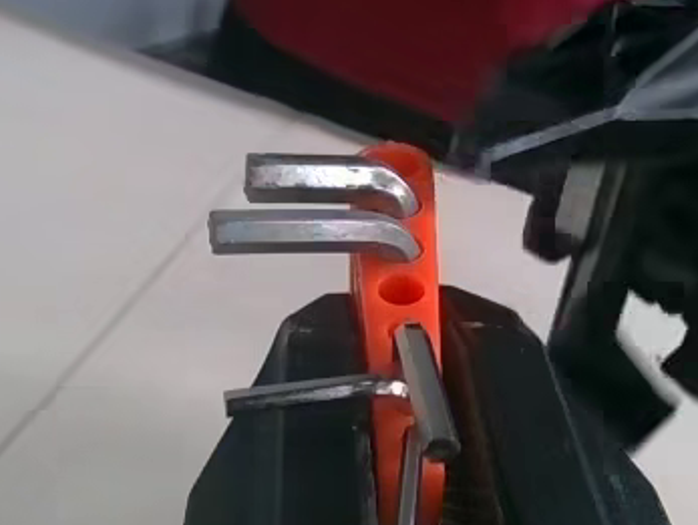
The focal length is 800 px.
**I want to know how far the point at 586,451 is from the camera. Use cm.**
The depth is 6.8 cm.

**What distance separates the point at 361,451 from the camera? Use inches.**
It's about 2.6 in away.

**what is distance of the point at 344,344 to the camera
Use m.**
0.082 m from the camera.

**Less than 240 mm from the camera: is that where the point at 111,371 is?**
No.

